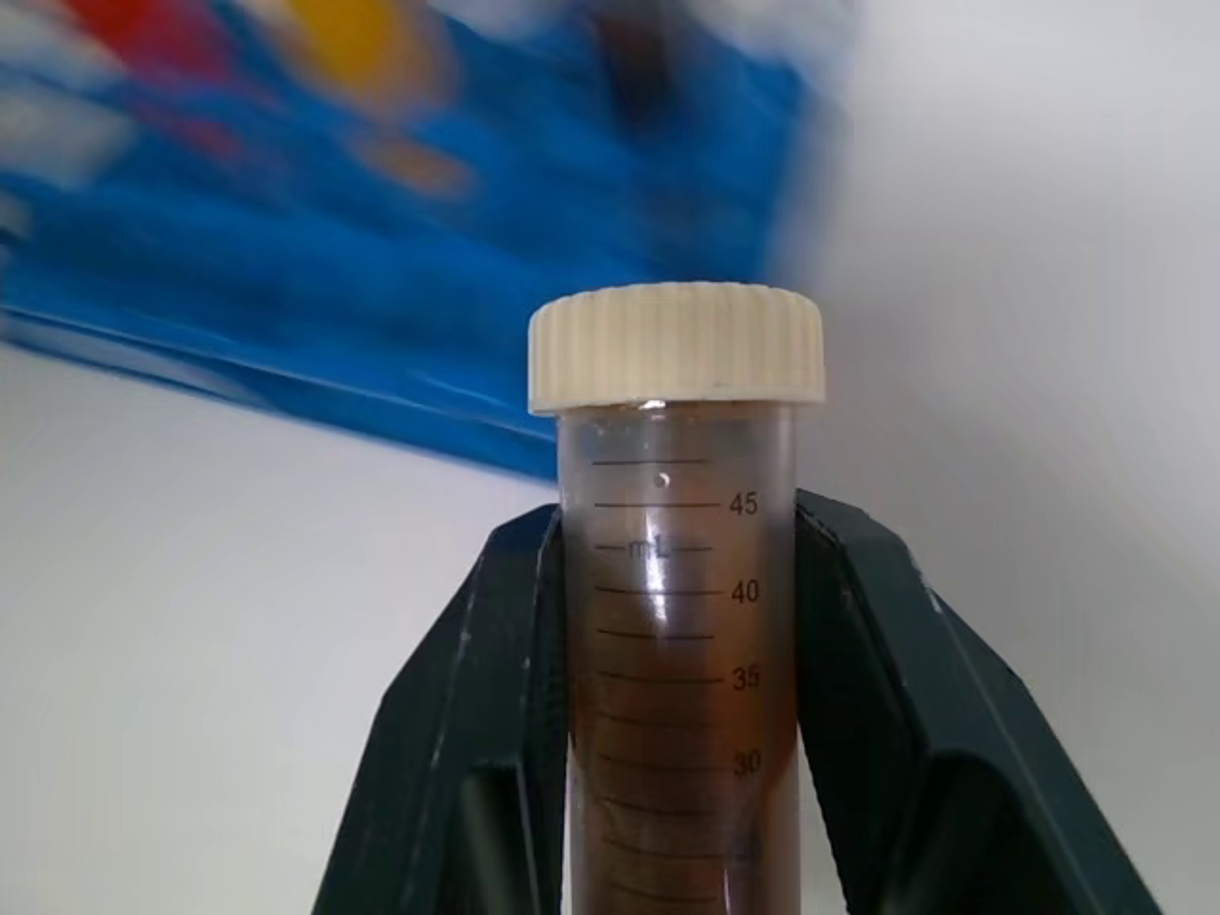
How big is the cream cap seen at (668, 342) along its longest side in m?
0.033
open gripper how much for the cream cap seen at (668, 342) in m?
0.012
